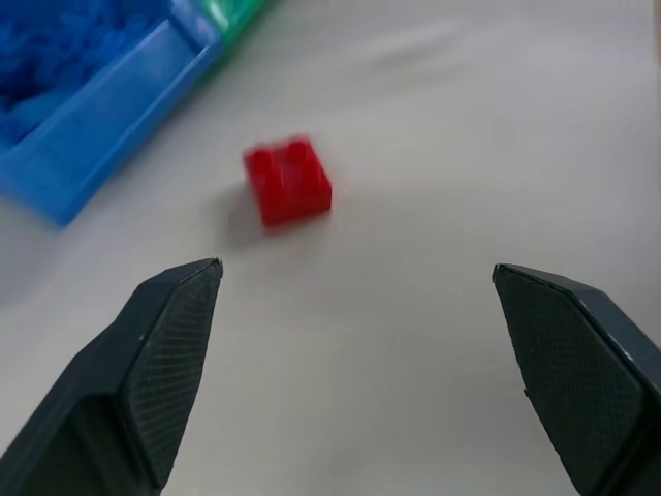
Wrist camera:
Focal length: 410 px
The camera is separated from the red block at 288,181 by 18.0 cm.
The segment joining the red block at 288,181 and the point at 291,261 has a length of 3.7 cm.
The picture puts the point at 111,22 at a depth of 22.5 cm.
Along the camera's viewing axis, the point at 291,261 is 17.1 cm out.
